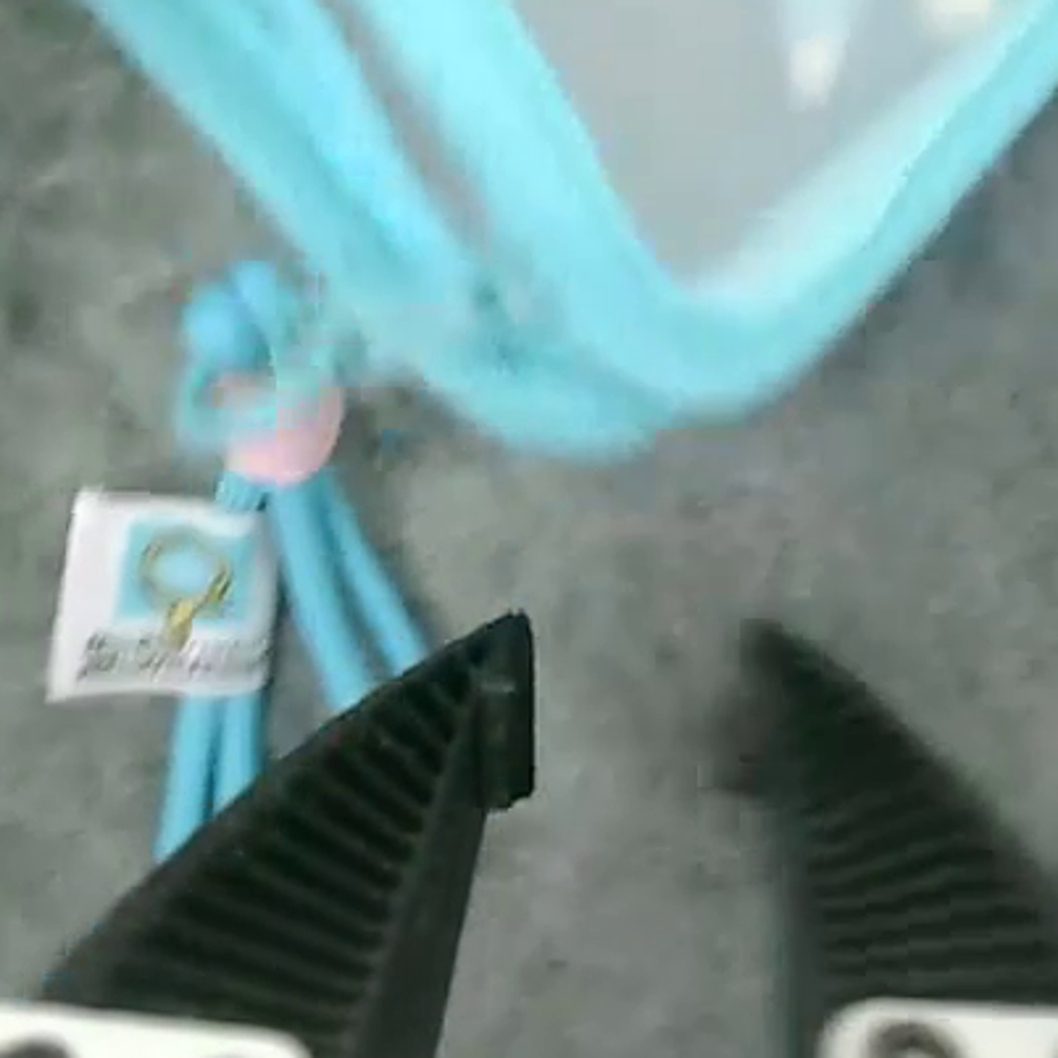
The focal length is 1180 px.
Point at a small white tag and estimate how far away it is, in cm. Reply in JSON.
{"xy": [172, 582], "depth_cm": 17.1}
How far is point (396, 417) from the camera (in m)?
0.179
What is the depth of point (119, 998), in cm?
7.8
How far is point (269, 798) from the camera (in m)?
0.100
